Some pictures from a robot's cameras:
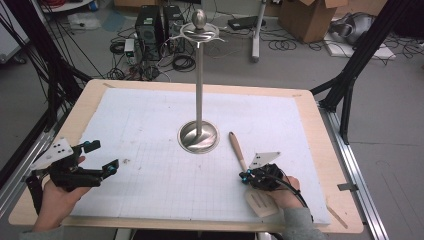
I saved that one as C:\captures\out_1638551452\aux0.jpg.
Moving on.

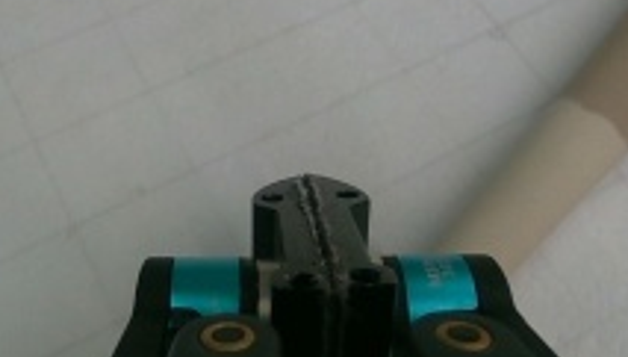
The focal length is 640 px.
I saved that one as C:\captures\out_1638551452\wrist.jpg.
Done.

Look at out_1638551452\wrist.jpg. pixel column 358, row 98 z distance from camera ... 0.13 metres.
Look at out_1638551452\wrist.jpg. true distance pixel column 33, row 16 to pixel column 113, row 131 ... 0.03 metres.
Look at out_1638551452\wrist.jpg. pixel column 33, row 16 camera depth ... 0.13 metres.
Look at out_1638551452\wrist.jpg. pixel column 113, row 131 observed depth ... 0.12 metres.
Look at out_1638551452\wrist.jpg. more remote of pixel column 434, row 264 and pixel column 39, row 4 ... Pixel column 39, row 4.
